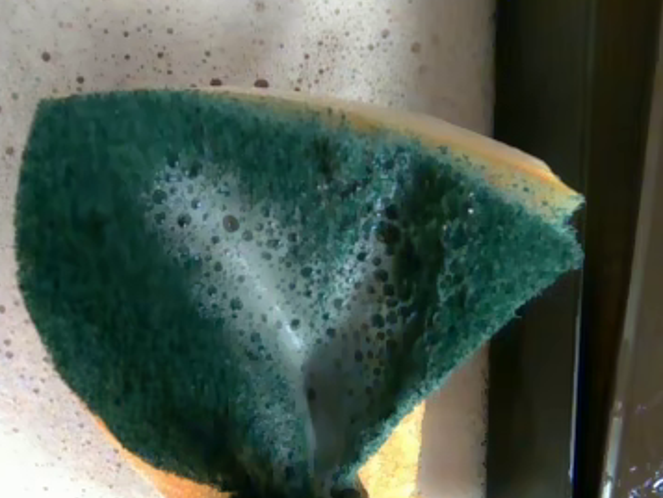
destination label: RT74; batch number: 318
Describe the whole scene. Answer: A green scouring sponge with a yellow-orange layer fills much of the view, creased in the middle and covered with soapy foam. Behind it is a pale surface dotted with bubbles, and a dark vertical strip runs along the right side.
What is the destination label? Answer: The destination label is RT74.
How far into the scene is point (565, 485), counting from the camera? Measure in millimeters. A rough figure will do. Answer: Approximately 160 millimeters.
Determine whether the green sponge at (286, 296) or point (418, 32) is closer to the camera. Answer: The green sponge at (286, 296) sits closer.
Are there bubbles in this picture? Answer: Yes, there are bubbles in the picture.
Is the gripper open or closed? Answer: The gripper's fingers can't be made out clearly in this photo, so I can't tell whether it is open or closed.
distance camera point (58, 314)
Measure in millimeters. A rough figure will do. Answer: Looks like 83 millimeters.
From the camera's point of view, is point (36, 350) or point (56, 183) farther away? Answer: Point (36, 350) is farther.
